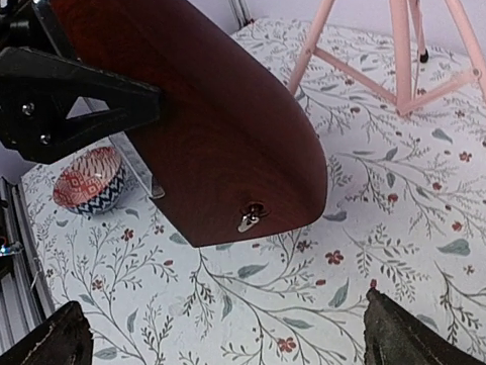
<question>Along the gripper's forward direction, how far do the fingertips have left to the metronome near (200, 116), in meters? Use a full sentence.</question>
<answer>The forward distance from the fingertips along the gripper's axis to the metronome near (200, 116) is 0.09m.</answer>
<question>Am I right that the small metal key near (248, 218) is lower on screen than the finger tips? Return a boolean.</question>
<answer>False.</answer>
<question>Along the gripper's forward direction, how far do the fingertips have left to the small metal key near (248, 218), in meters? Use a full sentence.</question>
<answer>The forward distance from the fingertips along the gripper's axis to the small metal key near (248, 218) is 0.11m.</answer>
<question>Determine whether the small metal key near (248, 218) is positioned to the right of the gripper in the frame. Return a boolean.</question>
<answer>true</answer>
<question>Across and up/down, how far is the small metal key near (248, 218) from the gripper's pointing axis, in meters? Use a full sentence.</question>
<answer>In gripper coordinates, pointing the fingers straight at the small metal key near (248, 218) calls for a shift of 0.02m to the right and 0.04m down.</answer>
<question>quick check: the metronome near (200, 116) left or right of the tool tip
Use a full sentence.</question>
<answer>Relative to the end effector, the metronome near (200, 116) falls on the left.</answer>
